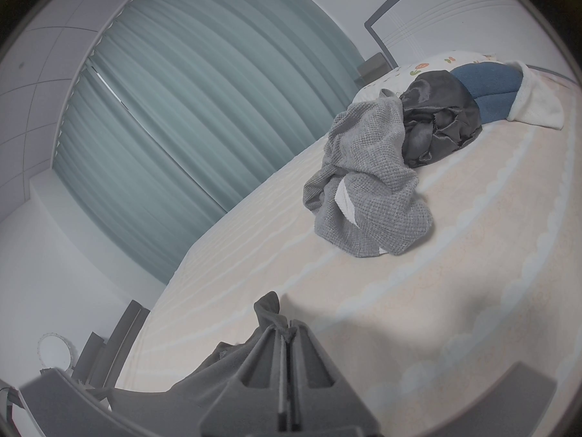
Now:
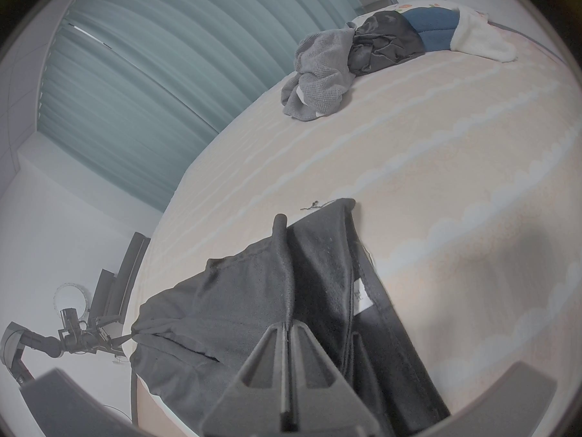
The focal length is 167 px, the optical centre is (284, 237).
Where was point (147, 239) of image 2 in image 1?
[145, 310]
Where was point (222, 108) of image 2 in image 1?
[231, 187]
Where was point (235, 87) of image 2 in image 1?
[245, 167]
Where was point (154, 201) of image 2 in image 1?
[157, 272]
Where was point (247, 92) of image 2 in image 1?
[256, 173]
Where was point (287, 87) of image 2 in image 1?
[313, 183]
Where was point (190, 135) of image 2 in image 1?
[197, 211]
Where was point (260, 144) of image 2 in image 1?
[278, 273]
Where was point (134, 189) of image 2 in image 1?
[138, 255]
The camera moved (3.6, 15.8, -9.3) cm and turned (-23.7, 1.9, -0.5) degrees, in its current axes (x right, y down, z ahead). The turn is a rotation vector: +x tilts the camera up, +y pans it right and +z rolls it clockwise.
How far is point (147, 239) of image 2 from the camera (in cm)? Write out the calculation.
Match in image 1: (145, 310)
Lens distortion: too large to triangulate
Estimated depth ≈ 188.1 cm
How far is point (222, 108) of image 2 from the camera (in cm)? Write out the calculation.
Match in image 1: (231, 187)
Lens distortion: too large to triangulate
Estimated depth ≈ 115.8 cm
